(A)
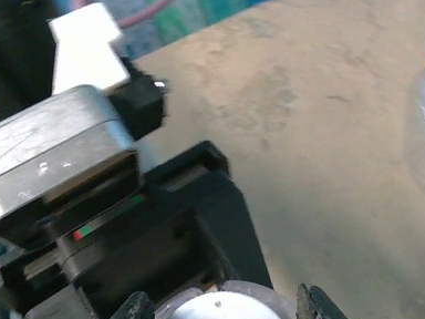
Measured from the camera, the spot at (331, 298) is 0.346 meters away.
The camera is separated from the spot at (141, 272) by 0.169 meters.
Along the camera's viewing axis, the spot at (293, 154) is 0.455 meters out.
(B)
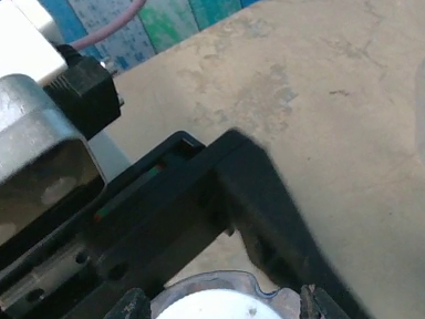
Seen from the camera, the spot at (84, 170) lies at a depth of 0.107 meters.
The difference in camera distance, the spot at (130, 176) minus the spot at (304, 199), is -0.228 meters.
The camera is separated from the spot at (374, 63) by 0.478 meters.
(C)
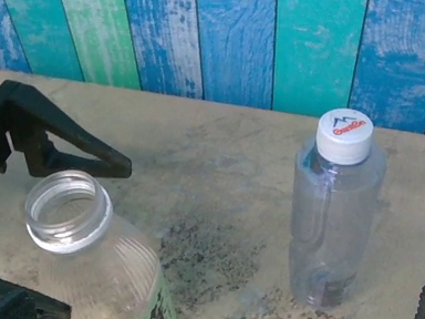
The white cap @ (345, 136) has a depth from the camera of 0.244 meters.
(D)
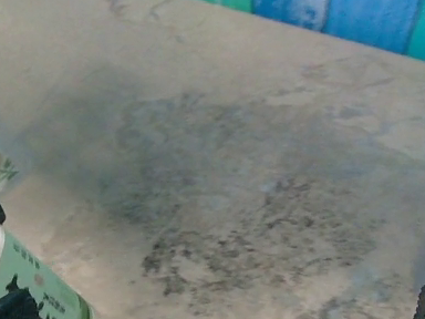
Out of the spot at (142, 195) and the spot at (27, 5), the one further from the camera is the spot at (27, 5).
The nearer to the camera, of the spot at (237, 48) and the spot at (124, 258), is the spot at (124, 258).
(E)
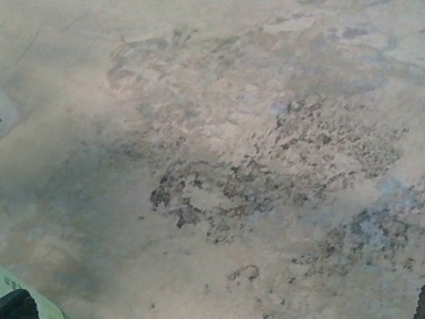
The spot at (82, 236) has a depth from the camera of 0.313 meters.
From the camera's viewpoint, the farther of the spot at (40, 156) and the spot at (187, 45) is the spot at (187, 45).
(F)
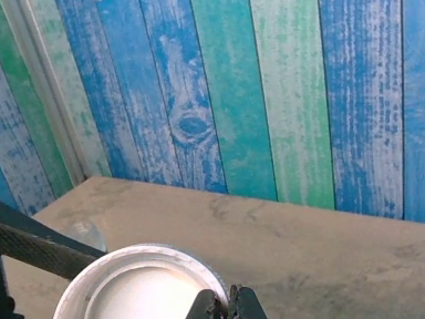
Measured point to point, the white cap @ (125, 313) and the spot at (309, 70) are 0.505 meters apart.
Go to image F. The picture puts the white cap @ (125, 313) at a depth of 0.106 meters.
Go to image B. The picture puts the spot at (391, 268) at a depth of 0.322 meters.
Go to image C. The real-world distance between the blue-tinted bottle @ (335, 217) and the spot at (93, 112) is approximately 0.396 meters.
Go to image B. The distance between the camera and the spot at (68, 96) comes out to 0.103 meters.
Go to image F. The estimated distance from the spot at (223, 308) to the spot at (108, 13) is 0.705 meters.
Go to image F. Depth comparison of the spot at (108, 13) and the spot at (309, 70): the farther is the spot at (108, 13).
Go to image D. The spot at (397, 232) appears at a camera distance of 0.347 meters.
